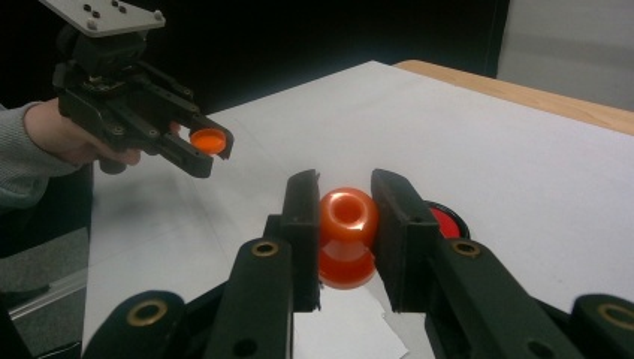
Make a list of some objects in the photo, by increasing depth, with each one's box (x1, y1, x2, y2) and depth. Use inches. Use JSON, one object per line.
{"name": "white paper sheet", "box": [295, 287, 407, 359], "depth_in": 8.1}
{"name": "white paper sheet", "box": [84, 63, 634, 340], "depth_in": 10.6}

